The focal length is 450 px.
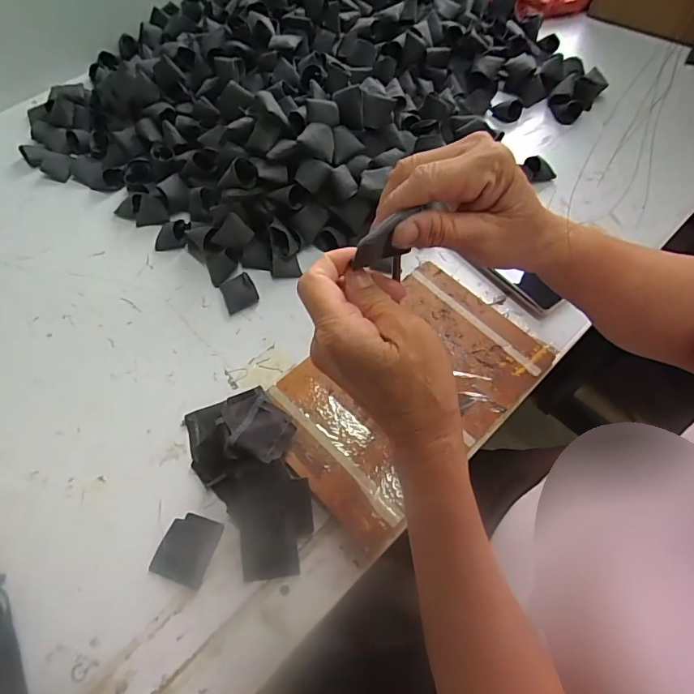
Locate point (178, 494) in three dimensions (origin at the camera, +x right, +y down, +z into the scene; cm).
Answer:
(-15.7, 13.7, 42.2)

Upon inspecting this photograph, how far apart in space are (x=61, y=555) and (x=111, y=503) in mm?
55

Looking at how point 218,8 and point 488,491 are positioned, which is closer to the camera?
point 488,491

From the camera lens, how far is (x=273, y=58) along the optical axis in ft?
2.000

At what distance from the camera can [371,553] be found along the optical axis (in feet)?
1.270

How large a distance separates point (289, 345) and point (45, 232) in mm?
376

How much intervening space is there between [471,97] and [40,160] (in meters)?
0.635

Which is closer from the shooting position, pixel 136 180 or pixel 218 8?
pixel 136 180

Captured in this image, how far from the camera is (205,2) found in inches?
30.99

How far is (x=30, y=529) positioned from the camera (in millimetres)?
406

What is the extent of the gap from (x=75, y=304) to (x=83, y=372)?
9.8 cm

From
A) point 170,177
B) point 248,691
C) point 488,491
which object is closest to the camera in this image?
point 248,691

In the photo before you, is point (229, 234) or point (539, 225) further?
point (229, 234)

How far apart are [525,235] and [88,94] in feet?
2.404

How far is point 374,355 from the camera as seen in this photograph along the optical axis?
0.222 metres

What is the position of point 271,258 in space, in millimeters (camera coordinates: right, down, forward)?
(-92, -107, 548)

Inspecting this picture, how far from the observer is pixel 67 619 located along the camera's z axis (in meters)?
0.373

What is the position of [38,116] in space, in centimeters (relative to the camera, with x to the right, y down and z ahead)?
(-47.5, -35.5, 69.7)

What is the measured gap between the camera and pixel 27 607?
37.3 centimetres

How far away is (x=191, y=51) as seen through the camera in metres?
0.669

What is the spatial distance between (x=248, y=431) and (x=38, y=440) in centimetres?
22.4

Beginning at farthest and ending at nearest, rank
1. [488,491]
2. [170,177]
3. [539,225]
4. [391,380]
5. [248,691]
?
[170,177], [488,491], [248,691], [539,225], [391,380]

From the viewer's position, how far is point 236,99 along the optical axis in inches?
22.52
